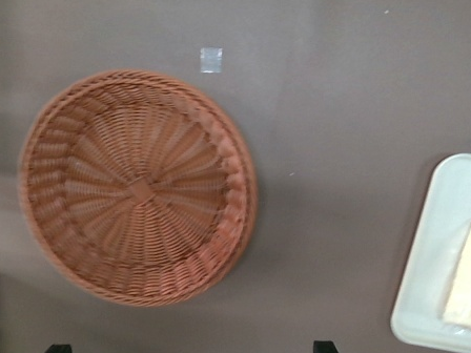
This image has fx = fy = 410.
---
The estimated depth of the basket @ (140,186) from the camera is 52.9 cm.
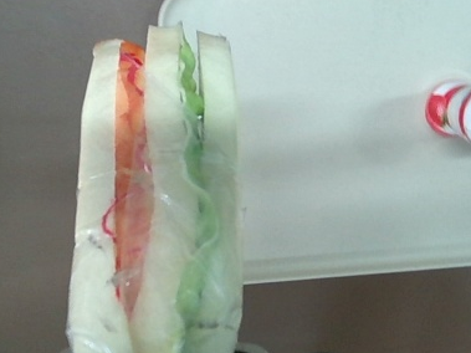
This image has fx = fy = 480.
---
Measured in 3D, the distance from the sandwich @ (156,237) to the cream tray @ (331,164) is 36.0 cm.
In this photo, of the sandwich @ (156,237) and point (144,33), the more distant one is point (144,33).
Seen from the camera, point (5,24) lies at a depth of 37.8 cm.
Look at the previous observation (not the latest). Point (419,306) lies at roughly 55.5 cm from the camera.
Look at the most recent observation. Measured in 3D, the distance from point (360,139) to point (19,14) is 31.2 cm.
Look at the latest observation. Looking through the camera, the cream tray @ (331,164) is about 44.1 cm away.
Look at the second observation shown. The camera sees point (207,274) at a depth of 9.7 cm.
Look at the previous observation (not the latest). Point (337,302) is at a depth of 56.2 cm.
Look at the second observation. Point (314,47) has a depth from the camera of 41.3 cm.
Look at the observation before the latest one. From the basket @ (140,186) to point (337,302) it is 31.3 cm.
